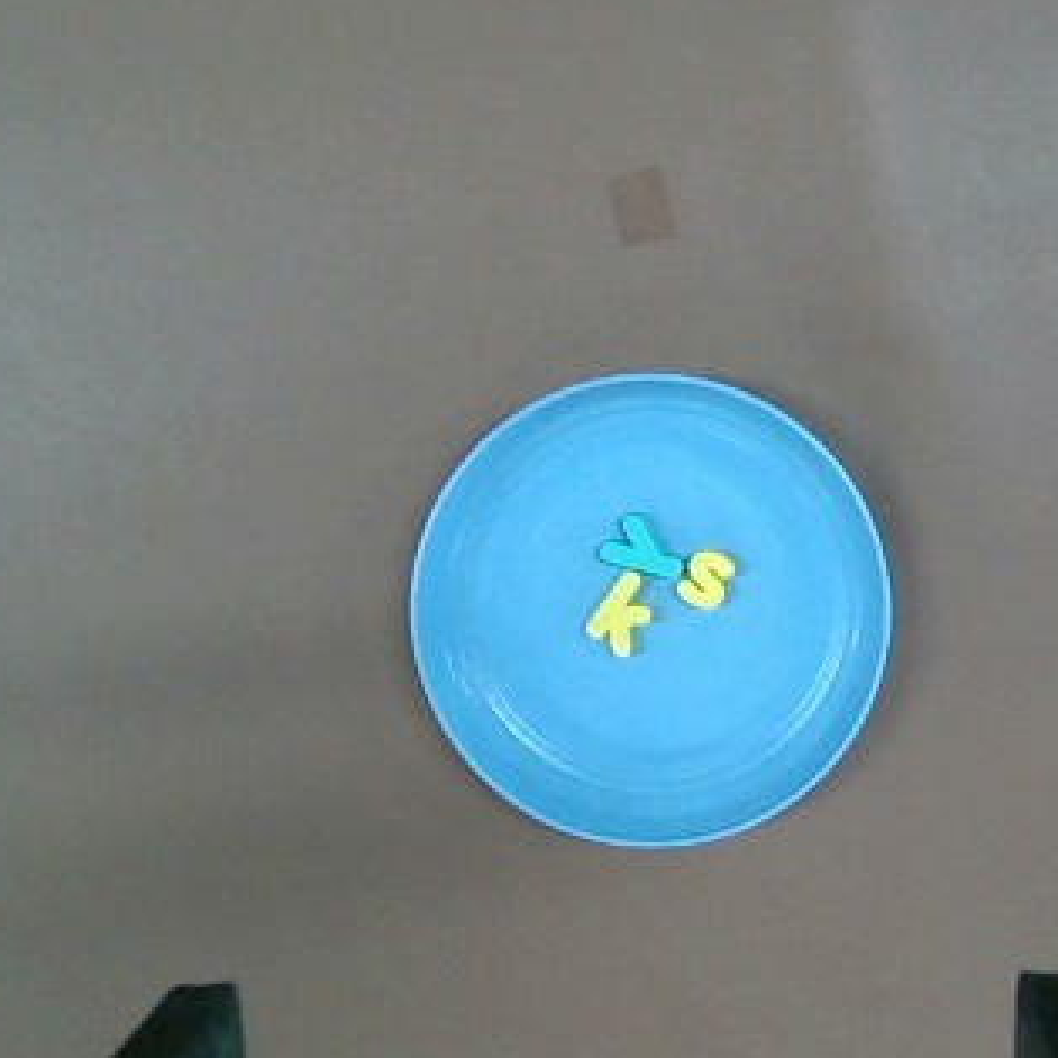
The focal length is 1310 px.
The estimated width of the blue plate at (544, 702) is 20 cm.
